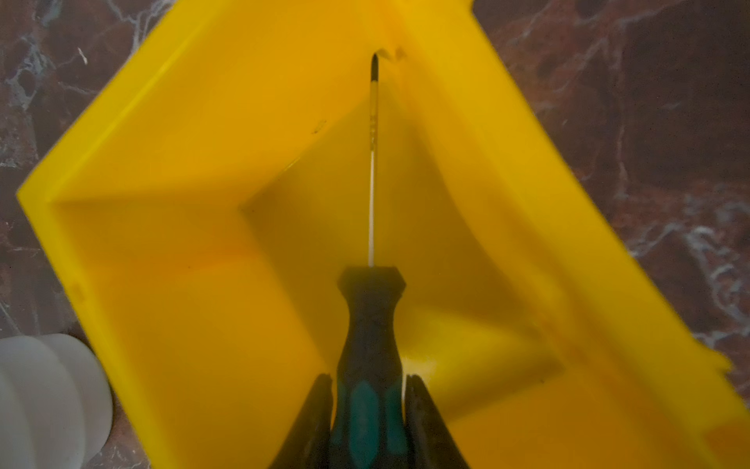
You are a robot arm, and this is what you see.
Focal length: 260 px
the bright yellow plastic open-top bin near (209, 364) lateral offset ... 0.05 m to the left
